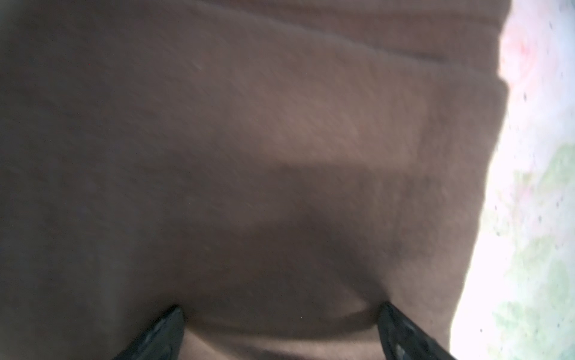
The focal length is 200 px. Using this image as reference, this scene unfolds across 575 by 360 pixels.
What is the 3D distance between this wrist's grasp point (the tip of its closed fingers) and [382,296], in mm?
53

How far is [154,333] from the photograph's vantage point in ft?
0.243

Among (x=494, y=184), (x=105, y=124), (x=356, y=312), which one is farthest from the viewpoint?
(x=494, y=184)

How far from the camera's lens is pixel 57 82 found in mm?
75

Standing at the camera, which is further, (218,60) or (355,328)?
(355,328)

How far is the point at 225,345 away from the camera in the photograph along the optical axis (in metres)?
0.094

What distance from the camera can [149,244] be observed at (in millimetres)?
85

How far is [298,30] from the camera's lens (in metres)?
0.080

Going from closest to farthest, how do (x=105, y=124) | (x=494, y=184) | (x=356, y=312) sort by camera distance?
1. (x=105, y=124)
2. (x=356, y=312)
3. (x=494, y=184)

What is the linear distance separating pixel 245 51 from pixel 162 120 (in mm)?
42

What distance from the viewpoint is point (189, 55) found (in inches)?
3.11

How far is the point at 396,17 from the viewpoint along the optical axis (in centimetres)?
8.4

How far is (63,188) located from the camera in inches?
3.10

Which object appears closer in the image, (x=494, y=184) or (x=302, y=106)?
(x=302, y=106)

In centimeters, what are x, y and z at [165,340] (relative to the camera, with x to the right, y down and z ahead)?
(-4.3, 5.1, 7.5)

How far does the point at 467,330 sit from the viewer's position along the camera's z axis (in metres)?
0.157

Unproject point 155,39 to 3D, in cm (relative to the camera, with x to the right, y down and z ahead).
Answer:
(-4.8, -5.6, 7.7)

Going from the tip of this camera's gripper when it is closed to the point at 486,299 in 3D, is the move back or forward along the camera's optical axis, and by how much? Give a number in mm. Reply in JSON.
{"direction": "forward", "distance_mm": 64}

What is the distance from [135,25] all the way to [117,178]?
5.5cm

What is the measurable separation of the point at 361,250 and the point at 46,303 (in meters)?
0.132

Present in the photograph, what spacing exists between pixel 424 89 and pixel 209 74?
9.1cm

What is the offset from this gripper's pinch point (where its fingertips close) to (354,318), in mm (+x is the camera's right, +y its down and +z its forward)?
(38, 7, 7)

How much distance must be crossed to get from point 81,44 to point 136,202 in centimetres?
5.8

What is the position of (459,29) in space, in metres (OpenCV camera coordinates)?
(0.078, -0.067, 0.088)

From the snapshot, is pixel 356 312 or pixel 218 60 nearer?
pixel 218 60

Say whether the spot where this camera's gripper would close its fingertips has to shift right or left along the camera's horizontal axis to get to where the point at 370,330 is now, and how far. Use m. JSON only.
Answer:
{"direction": "right", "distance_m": 0.047}

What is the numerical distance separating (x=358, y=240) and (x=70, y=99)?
5.10 inches
